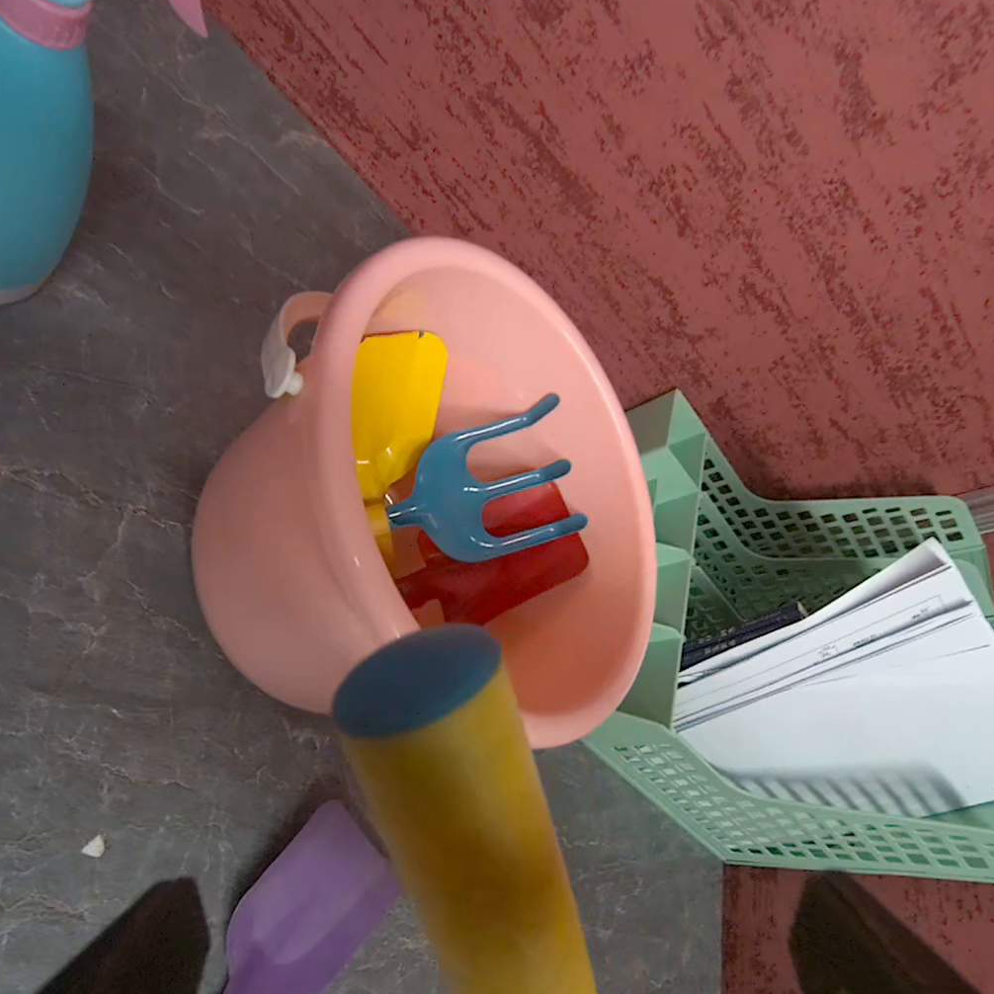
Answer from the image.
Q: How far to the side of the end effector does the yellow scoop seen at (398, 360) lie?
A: Best guess: 5.2 cm to the left.
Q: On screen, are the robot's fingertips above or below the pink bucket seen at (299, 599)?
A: The robot's fingertips appear below the pink bucket seen at (299, 599) in the photo.
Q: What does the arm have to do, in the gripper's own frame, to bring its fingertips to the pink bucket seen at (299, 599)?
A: Shift 8.2 cm to the left, 5.9 cm down and 17.0 cm forward.
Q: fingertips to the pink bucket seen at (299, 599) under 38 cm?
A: yes
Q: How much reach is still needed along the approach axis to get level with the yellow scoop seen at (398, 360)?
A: 28.6 cm along the approach axis.
